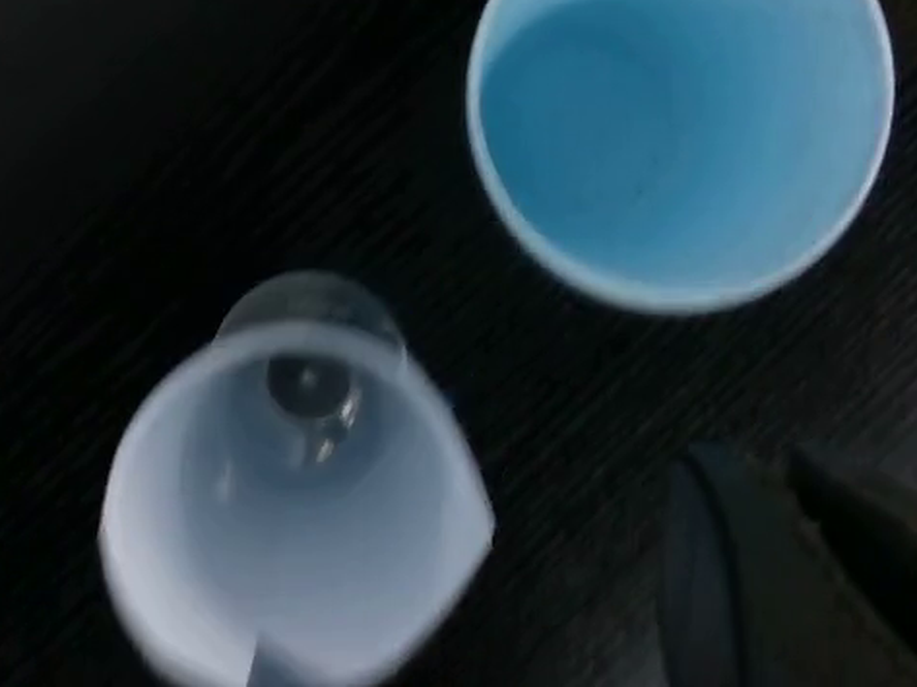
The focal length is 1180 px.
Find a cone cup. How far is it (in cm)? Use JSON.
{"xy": [287, 534], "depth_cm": 23.5}
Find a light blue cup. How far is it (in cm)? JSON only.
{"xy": [683, 86], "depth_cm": 29.8}
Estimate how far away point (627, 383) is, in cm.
30.5
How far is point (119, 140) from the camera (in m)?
0.31
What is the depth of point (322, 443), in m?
0.30
